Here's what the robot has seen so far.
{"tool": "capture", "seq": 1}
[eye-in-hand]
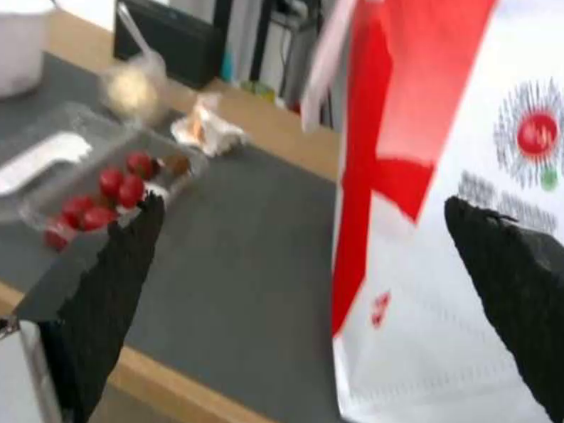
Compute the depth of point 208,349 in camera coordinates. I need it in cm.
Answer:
Around 28.7 cm.
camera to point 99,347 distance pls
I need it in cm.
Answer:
Close to 8.1 cm.
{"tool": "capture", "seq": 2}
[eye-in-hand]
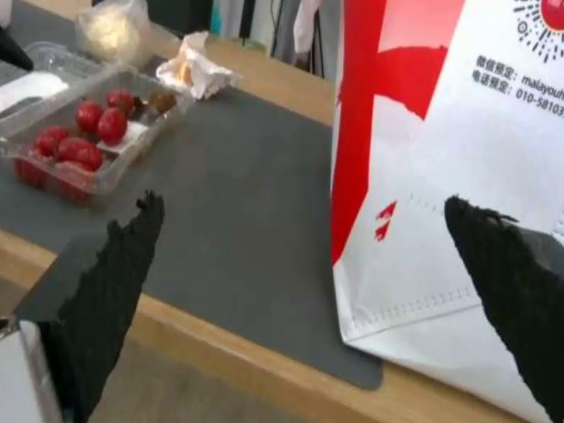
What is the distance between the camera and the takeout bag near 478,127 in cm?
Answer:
It's 19.0 cm away.
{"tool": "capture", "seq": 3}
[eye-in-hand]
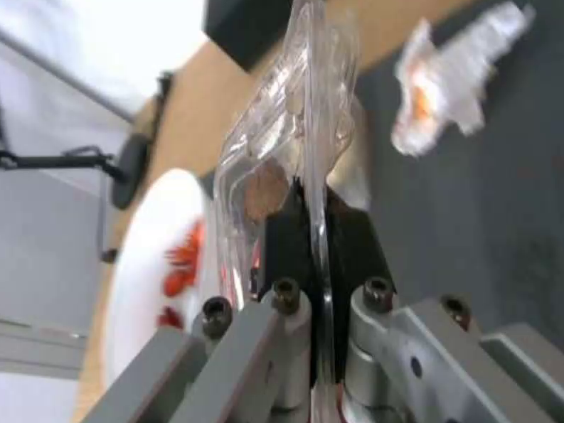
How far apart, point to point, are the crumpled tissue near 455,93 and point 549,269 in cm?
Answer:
It comes to 11.2 cm.
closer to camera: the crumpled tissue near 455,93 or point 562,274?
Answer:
Point 562,274 is in front.
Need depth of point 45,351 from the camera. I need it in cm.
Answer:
The depth is 90.4 cm.
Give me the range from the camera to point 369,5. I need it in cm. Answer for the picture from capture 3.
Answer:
About 40.6 cm.
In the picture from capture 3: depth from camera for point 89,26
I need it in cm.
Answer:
Somewhere near 72.6 cm.
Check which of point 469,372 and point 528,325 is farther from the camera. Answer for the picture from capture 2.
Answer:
The more distant is point 469,372.
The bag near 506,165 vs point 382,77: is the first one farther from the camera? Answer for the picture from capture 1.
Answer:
Nope
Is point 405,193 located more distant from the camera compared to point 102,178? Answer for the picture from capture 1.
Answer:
Nope
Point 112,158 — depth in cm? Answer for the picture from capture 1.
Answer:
Somewhere near 41.3 cm.
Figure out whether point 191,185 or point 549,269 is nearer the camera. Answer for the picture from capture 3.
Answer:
Point 549,269, it seems.
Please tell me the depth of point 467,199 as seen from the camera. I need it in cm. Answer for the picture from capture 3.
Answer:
I'd estimate 27.0 cm.
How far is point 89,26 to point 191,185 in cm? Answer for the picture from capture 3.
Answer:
Approximately 51.3 cm.
